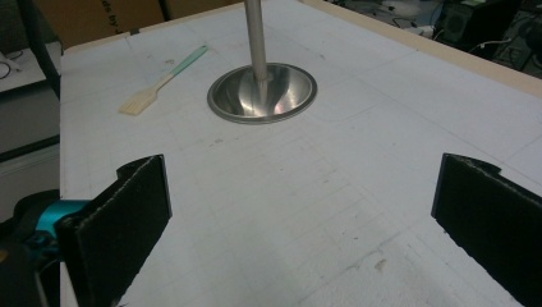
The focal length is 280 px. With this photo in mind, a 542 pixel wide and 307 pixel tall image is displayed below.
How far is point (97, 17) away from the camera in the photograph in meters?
1.451

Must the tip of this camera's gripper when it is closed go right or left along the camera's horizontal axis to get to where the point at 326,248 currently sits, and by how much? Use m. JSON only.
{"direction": "right", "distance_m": 0.033}

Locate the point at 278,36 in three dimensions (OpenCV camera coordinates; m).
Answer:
(0.014, -0.213, 0.503)

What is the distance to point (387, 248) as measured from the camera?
0.662ft

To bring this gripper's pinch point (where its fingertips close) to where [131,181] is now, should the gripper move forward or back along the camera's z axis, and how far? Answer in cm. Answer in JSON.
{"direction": "back", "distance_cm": 4.4}

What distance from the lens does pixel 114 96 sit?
39.6 cm

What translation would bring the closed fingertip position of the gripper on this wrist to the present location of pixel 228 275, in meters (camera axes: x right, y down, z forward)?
(-0.039, 0.079, 0.085)

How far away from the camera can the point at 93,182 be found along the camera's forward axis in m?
0.277

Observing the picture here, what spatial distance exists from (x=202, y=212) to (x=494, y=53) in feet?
5.542

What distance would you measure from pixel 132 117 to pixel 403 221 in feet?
1.080

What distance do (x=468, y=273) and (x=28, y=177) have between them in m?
1.460

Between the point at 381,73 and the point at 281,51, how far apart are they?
164mm

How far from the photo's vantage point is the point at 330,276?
191 mm

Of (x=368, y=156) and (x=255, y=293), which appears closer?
(x=255, y=293)

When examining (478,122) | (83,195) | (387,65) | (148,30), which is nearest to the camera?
(83,195)

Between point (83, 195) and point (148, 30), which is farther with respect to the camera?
point (148, 30)

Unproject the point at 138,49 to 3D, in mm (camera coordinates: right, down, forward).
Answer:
(-245, -195, 514)

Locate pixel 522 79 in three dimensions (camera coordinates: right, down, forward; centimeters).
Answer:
(31.6, -9.3, 34.6)

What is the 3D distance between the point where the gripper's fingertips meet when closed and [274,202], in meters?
0.132

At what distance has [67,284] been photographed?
0.203 meters

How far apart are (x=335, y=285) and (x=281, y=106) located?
0.212m

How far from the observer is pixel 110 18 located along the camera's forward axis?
4.858 feet

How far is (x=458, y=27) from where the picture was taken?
4.330ft

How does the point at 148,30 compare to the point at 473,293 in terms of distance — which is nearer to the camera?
the point at 473,293

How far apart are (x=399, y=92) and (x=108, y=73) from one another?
0.444 meters

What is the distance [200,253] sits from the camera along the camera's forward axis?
212 mm

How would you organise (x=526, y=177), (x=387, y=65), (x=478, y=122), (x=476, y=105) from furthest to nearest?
1. (x=387, y=65)
2. (x=476, y=105)
3. (x=478, y=122)
4. (x=526, y=177)
